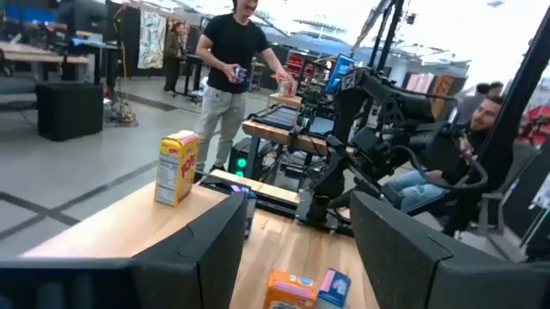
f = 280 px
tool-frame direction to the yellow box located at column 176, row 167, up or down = down
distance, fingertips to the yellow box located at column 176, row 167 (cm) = 41.1
